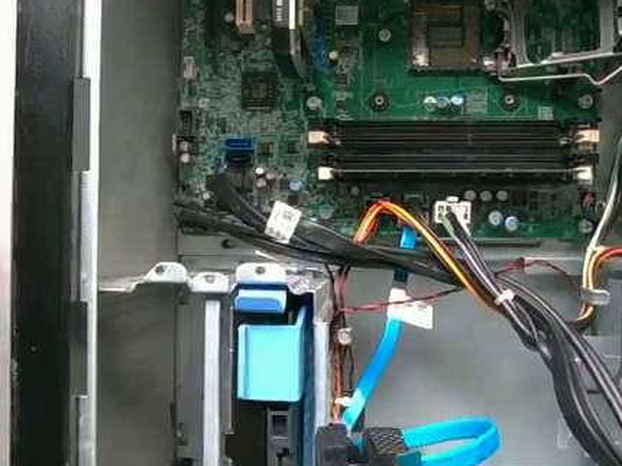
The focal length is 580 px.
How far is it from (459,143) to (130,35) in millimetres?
182

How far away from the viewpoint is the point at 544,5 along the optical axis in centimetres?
32.3

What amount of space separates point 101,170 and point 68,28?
0.227 ft

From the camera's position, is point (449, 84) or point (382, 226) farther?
point (449, 84)

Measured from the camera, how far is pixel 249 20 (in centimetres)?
33.1

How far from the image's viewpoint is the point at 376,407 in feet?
1.160

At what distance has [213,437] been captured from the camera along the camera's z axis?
20.5 centimetres

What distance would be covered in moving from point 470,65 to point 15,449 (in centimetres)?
29.1

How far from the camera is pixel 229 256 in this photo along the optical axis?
357 mm

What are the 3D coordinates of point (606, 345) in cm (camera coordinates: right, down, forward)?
(14.7, 5.6, 28.1)

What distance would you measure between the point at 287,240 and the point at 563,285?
0.564 ft

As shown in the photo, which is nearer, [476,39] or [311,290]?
[311,290]

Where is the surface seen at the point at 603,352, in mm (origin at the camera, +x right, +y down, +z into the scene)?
(145, 59, 280)

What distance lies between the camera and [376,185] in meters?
0.333

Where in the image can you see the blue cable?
[439, 445]

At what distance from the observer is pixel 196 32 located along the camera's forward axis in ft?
1.142

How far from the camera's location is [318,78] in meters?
0.342

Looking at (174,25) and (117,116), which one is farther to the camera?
(174,25)
